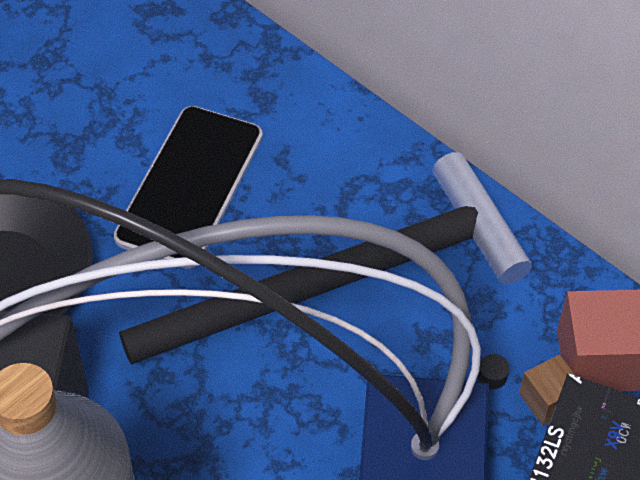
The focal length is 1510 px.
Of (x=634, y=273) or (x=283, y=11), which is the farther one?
(x=283, y=11)

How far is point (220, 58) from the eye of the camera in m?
1.239

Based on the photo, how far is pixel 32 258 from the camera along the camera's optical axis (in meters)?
1.118

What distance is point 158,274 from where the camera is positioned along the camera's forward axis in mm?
1116

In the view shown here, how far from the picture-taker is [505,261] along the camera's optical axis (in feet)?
3.601

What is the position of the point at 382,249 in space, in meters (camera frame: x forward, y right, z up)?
(1.102, 0.046, -0.007)

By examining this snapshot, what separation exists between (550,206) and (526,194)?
0.107 ft

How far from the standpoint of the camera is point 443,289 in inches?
37.00

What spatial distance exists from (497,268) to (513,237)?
0.028 meters

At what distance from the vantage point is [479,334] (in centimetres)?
109.0

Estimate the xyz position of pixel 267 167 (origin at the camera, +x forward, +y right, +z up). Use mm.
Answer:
(1175, -41, 57)

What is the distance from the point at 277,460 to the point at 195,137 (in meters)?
0.284

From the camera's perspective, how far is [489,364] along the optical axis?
1061 millimetres

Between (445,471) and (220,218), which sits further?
(220,218)

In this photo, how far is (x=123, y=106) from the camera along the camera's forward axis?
47.56 inches

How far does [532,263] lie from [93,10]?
43.2cm

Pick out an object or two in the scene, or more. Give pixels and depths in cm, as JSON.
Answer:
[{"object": "cap", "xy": [493, 371], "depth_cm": 105.7}, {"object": "hammer", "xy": [315, 282], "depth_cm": 108.8}]

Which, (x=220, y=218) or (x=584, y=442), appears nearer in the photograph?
(x=584, y=442)
